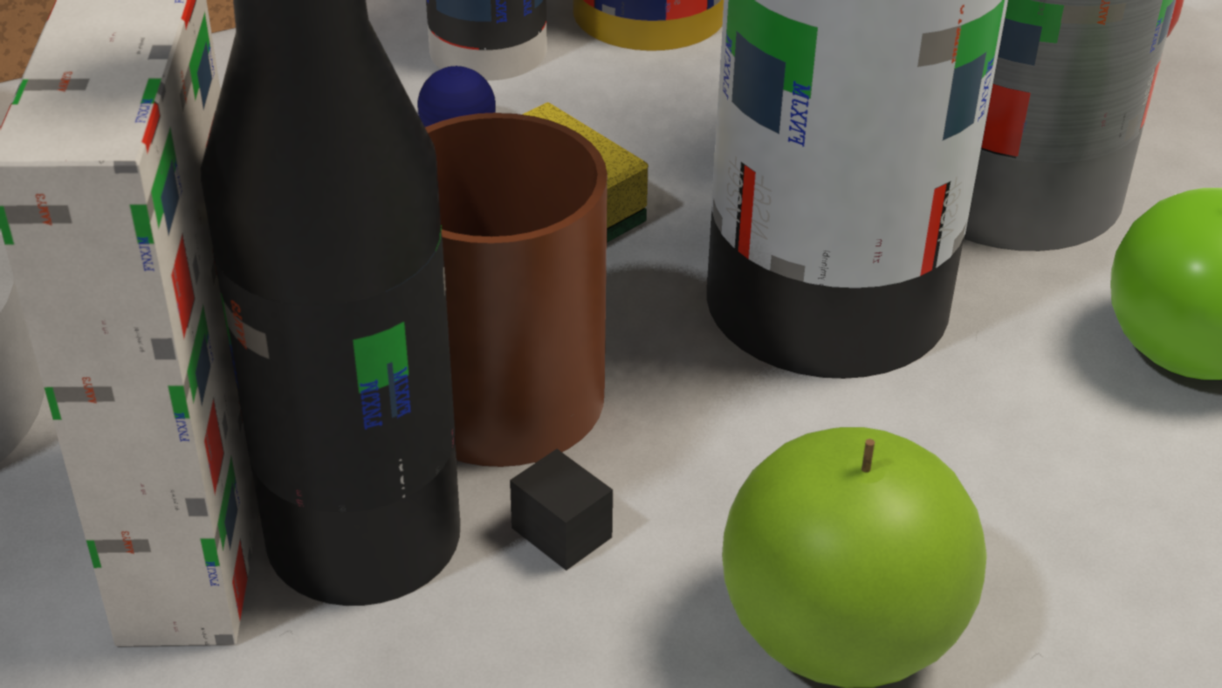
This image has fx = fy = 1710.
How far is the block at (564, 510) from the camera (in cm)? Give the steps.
Actual span ≈ 3.4 cm
Edges: (517, 474), (605, 542)
Span in pixels = √((605 - 517)² + (542 - 474)²) = 111 px
Distance = focal length · actual span / span in pixels = 1710 · 3.4 / 111 = 52.4 cm
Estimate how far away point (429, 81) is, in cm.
67.4
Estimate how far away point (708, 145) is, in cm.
69.2
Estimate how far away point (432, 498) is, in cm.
49.3
